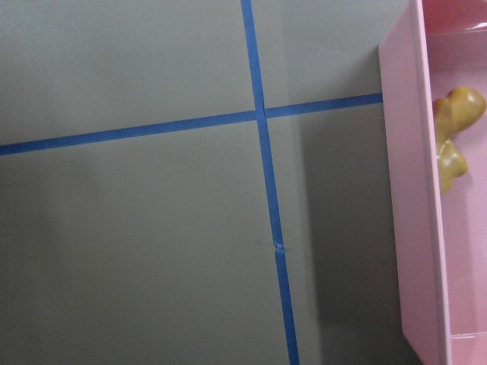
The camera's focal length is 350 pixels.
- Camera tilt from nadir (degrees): 2
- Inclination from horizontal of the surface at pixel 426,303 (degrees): 84
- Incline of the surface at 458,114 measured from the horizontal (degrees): 5
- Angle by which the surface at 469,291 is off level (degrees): 1
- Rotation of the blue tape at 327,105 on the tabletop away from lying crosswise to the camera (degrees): 8
